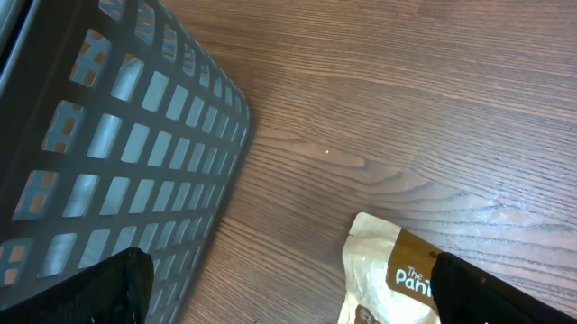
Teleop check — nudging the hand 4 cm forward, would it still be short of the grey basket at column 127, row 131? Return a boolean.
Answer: true
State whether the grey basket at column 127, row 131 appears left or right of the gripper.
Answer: left
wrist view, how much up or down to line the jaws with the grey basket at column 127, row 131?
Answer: up: 1.1 cm
